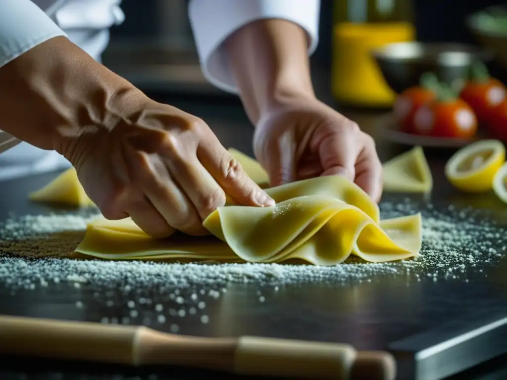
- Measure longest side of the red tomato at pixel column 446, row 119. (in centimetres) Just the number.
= 6.5
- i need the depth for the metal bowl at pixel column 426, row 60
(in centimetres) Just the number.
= 156.5
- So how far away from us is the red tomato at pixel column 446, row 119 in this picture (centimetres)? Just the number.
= 137.8
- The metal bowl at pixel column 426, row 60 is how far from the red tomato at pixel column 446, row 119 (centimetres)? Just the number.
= 20.4
